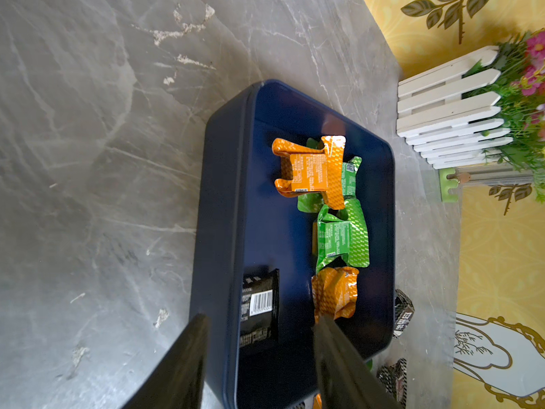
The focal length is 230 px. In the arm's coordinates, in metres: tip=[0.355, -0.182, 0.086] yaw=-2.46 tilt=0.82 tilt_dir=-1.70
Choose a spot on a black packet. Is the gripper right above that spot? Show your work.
Black packet: at (260, 307)
Going straight down, the gripper lands at: (212, 298)
Error right in the picture ≈ 0.051 m
Error up in the picture ≈ -0.022 m
Picture right, in the arm's axes = (cos(yaw), sin(yaw)) = (cos(-2.46), sin(-2.46)) = (-0.777, -0.630)
Picture up, in the arm's axes = (-sin(yaw), cos(yaw)) = (0.630, -0.777)
Move = error right × picture right + error up × picture up = 0.051 × (-0.777, -0.630) + (-0.022) × (0.630, -0.777) = (-0.053, -0.015) m
Goal = tip + move = (0.355, -0.182) + (-0.053, -0.015) = (0.302, -0.197) m
Length of the move = √((-0.053)² + (-0.015)²) = 0.055 m
Lined up (within 0.02 m)? 0.055 ≥ 0.02, so no
